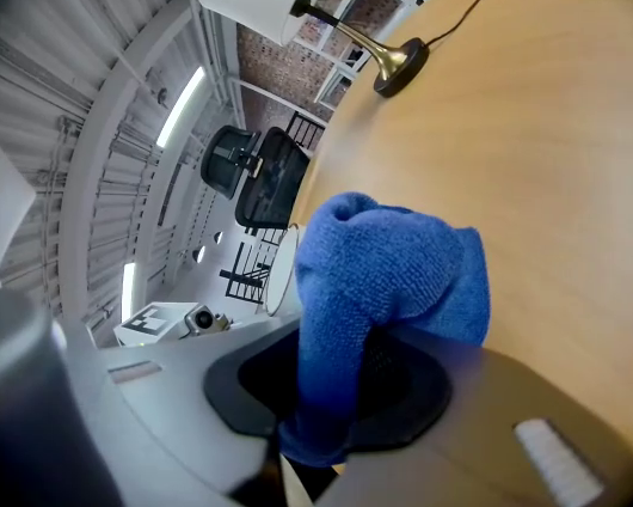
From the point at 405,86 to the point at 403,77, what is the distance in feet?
0.055

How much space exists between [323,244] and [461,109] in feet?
0.614

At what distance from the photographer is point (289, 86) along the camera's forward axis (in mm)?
2534

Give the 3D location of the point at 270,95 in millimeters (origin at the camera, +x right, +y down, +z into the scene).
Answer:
(-1040, -3252, 2887)

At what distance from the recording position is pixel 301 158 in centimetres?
89.4

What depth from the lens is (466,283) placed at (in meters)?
0.079

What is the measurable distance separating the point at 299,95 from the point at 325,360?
4067 millimetres

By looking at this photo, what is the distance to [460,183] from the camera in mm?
107

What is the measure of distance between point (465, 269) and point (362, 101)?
1.577 feet

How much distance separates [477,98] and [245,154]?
776mm

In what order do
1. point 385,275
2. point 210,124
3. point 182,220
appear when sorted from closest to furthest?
point 385,275, point 210,124, point 182,220

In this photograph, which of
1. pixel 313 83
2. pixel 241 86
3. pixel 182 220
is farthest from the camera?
pixel 182 220

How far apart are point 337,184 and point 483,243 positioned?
29.2 centimetres

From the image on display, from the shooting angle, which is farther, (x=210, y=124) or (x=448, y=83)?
(x=210, y=124)

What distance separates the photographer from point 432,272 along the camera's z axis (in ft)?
0.232

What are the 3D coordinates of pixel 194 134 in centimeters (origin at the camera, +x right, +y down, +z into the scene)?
(-258.6, -233.2, 286.3)

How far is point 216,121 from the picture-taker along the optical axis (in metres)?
3.286

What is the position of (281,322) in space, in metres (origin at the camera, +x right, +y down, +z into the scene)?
(-0.018, 0.036, 0.092)

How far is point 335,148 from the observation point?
0.432 meters

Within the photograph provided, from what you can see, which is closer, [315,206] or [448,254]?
[448,254]

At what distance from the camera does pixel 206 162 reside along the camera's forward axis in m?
0.636

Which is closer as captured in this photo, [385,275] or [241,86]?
[385,275]

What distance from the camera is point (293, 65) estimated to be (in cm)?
195.9
